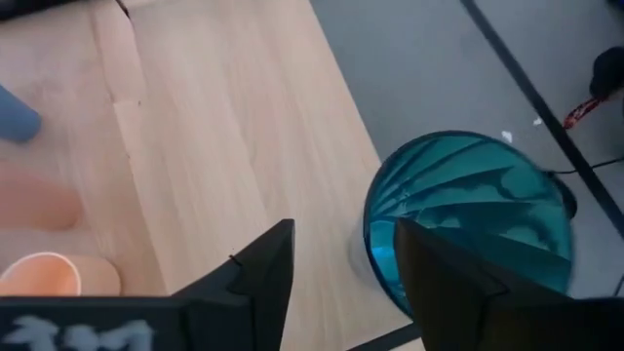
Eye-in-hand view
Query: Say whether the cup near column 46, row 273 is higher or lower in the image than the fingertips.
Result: Lower.
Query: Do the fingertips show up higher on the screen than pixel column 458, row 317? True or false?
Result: True.
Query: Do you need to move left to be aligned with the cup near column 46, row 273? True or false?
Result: True.
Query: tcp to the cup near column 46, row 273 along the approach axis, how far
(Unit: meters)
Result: 0.190
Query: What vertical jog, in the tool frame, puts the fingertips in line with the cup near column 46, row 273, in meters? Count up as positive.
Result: -0.166
